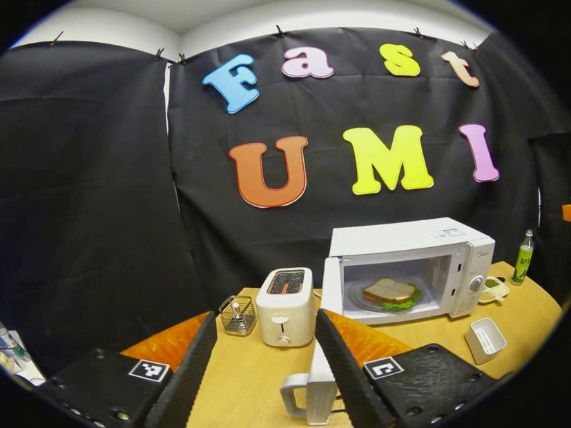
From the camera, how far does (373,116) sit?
721 mm

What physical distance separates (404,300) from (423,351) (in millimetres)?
471

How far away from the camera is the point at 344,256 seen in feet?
1.404

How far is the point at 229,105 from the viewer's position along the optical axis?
0.773 meters

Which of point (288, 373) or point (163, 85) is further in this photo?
point (163, 85)

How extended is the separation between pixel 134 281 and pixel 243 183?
570 millimetres

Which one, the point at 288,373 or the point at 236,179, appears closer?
the point at 288,373

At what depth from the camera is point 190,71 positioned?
2.469ft

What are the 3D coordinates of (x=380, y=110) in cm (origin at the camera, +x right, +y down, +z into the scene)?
(37.3, -45.2, 71.1)

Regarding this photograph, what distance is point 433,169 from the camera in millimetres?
694

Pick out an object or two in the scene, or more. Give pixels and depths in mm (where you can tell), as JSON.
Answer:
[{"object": "white toaster", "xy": [283, 306], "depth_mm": 403}, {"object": "sandwich", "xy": [390, 291], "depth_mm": 488}, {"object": "small wire basket", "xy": [237, 315]}]

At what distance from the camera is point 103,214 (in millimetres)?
529

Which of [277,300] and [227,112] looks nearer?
[277,300]

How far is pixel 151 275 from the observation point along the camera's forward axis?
662mm

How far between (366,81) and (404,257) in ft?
2.524

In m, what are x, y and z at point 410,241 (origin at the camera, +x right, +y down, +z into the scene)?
(0.278, 0.068, 0.431)

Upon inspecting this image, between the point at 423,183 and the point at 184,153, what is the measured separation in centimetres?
94.0

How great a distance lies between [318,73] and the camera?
720 mm
